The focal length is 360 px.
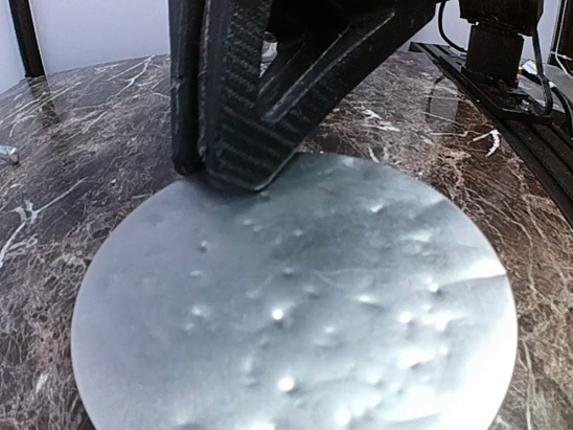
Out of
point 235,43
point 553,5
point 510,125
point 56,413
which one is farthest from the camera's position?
point 553,5

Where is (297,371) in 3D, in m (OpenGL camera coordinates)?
(0.001, -0.021, -0.046)

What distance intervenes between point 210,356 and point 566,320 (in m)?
0.15

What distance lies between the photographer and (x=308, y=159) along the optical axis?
89 mm

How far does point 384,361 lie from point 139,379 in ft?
0.11

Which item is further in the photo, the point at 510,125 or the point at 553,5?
the point at 553,5

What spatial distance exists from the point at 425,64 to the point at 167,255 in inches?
17.75

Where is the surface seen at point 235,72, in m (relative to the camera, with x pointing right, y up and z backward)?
(-0.011, 0.030, -0.070)

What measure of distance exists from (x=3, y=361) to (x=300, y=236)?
0.14m

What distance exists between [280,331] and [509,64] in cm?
39.3

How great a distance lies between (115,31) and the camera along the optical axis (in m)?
0.54

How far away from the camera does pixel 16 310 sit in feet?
0.43

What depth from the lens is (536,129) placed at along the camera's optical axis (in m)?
0.27

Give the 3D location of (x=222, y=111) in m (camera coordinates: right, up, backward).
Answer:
(-0.013, 0.021, -0.072)

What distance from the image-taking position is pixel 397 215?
2.84 inches

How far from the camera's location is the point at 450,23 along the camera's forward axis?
512 mm

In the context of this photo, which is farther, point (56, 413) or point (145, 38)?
point (145, 38)

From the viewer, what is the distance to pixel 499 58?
0.31 meters

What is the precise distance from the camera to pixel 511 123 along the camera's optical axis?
0.885 feet

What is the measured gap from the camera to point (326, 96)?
8.4 cm

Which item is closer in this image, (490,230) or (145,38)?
(490,230)

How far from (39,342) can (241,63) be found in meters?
0.14

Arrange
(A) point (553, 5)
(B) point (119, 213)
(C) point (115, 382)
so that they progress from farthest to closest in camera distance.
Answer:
1. (A) point (553, 5)
2. (B) point (119, 213)
3. (C) point (115, 382)
